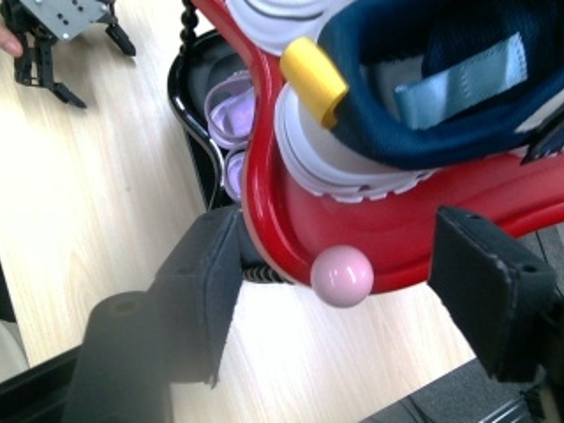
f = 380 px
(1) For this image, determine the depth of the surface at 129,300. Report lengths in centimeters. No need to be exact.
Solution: 7
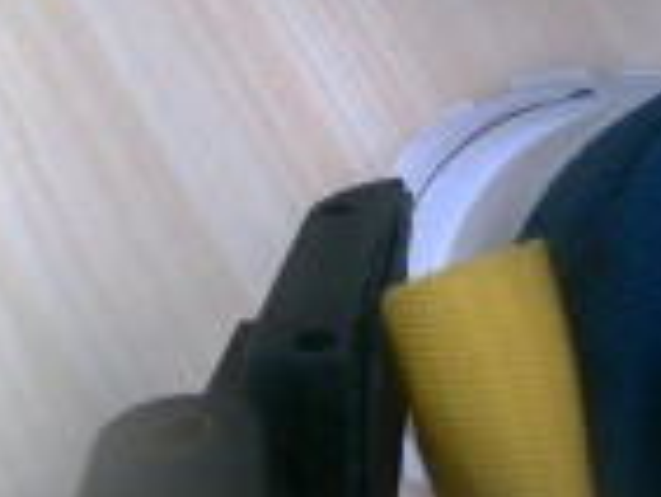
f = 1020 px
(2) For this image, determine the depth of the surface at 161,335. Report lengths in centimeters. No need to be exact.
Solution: 19
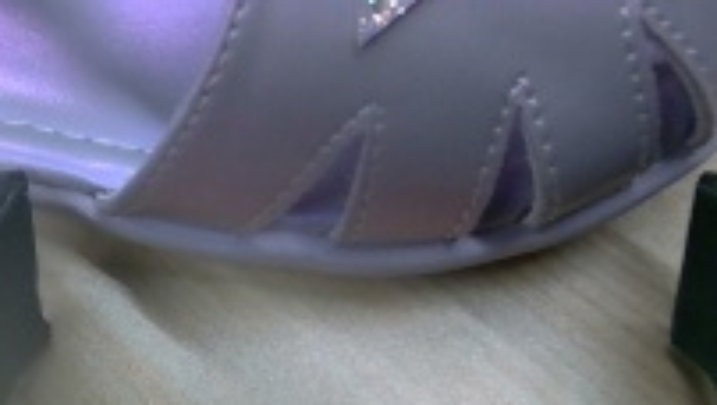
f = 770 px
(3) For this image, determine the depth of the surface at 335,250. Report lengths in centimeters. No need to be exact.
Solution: 9
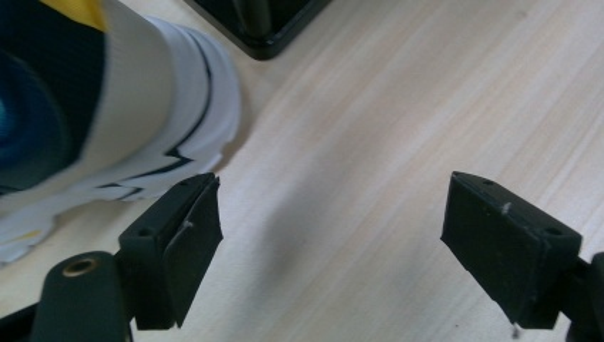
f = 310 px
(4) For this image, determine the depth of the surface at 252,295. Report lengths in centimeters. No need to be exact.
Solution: 15
